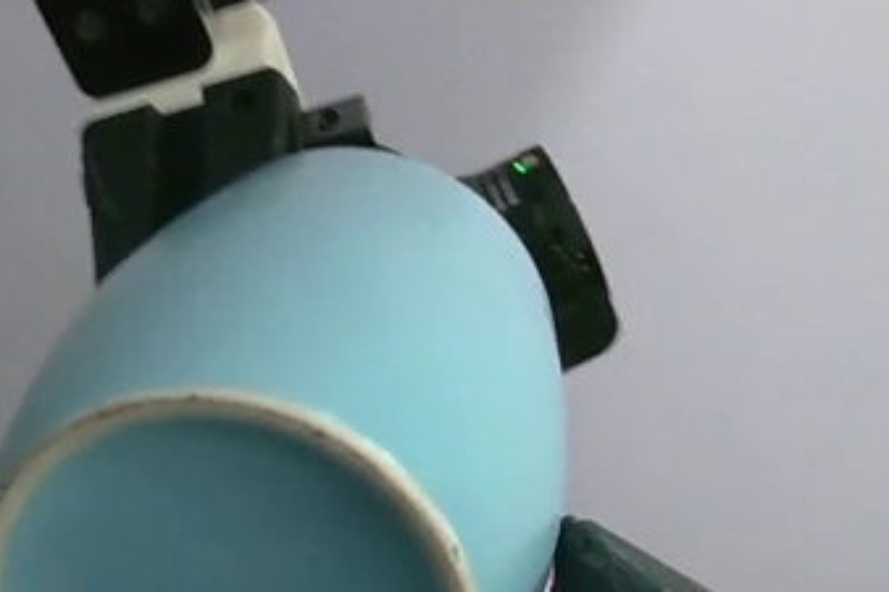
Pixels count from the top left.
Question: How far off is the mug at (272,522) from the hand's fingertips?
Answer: 2.0 inches.

